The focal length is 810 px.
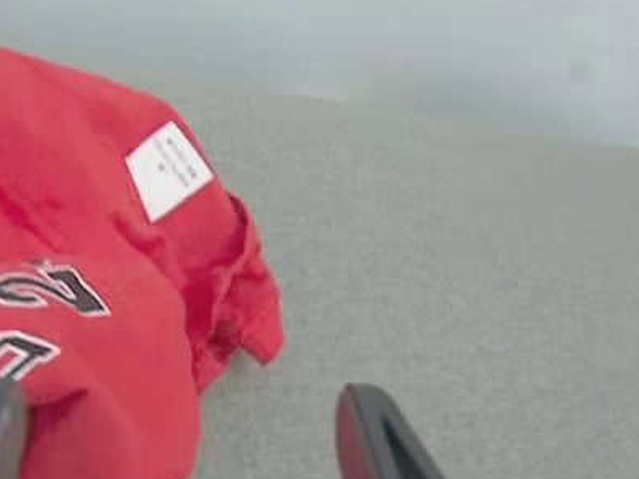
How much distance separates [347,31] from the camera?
2.437 ft

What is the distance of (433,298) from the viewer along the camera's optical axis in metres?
0.378

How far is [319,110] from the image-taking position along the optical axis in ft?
1.471

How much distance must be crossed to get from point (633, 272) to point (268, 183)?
0.230m

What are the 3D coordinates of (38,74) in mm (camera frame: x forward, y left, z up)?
(232, 83, 49)

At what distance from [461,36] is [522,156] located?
0.968 ft

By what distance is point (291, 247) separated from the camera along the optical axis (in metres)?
0.352

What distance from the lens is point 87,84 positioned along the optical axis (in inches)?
9.68

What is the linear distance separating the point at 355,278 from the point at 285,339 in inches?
2.28

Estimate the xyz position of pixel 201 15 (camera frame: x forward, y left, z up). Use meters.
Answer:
(0.683, 0.101, 0.184)

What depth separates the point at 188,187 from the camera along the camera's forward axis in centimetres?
26.1

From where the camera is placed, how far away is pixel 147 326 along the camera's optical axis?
172 millimetres

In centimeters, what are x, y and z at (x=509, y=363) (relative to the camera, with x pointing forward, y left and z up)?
(37.6, -8.4, -5.7)

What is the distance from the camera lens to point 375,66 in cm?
78.6

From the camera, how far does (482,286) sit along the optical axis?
0.404 meters

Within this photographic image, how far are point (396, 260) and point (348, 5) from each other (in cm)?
39.5

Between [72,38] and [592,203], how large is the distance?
1.370ft
